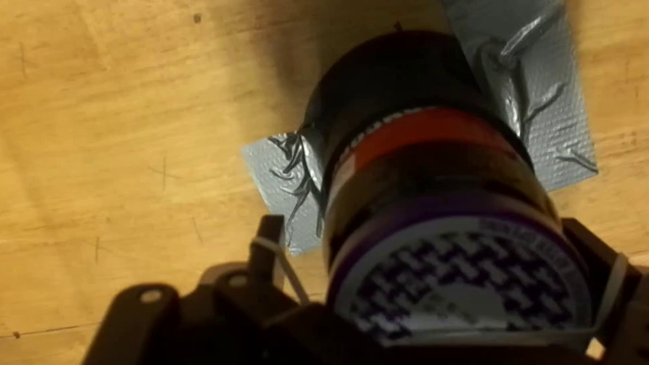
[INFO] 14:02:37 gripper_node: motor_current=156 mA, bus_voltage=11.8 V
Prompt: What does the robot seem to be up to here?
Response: It seems to be gripping a jar, either picking it up or setting it down.

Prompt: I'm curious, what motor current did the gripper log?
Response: The log gives a motor current of 156 mA.

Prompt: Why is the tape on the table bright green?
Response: The tape on the table isn't green; it's silver-grey.

Prompt: Distance, the surface at column 183, row 100 to the thin pale elastic near column 613, row 287?
Response: 198 millimetres

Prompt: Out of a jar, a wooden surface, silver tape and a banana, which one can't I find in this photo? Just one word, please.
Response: Banana

Prompt: Please determine how far apart the point near column 435, row 139 and the surface at column 576, row 267 are.
Response: 51 millimetres

Prompt: distance from camera to the point near column 435, row 139?
Response: 147 millimetres

